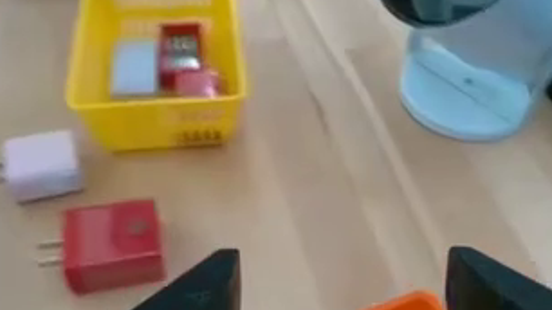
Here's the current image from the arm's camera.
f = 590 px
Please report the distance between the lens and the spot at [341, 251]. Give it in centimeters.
36.7
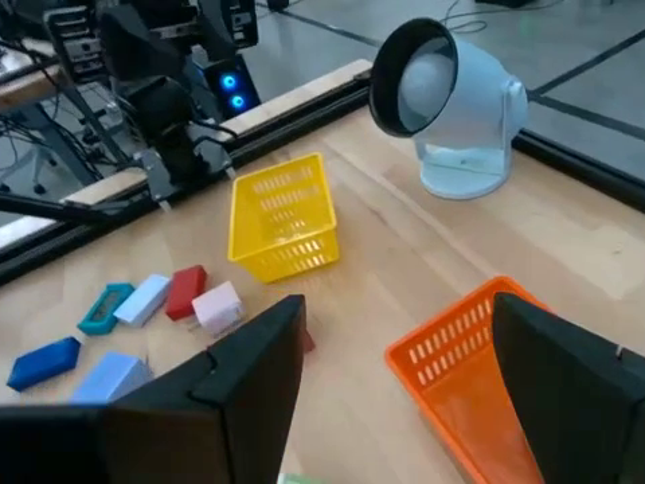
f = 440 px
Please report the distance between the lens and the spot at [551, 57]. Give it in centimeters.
249.4
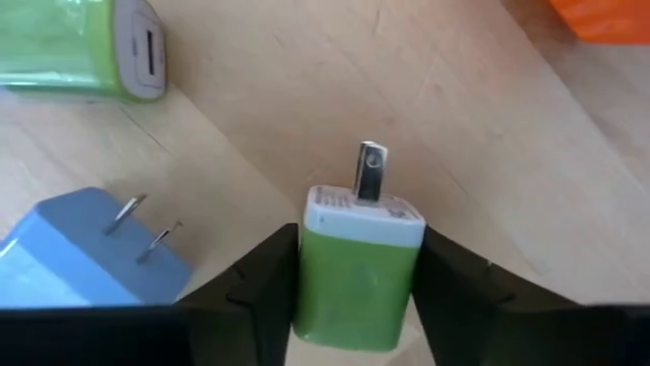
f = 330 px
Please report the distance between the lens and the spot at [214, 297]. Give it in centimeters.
6.0
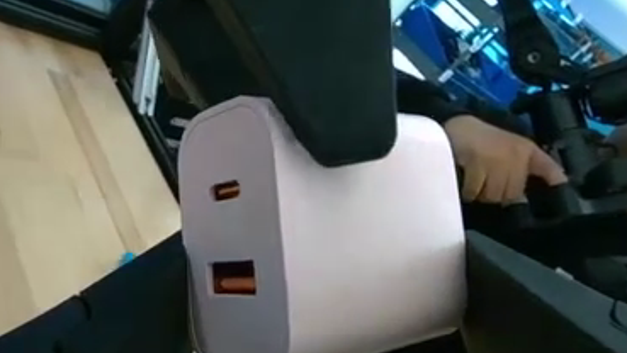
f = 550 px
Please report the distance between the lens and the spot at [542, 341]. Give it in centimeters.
7.7
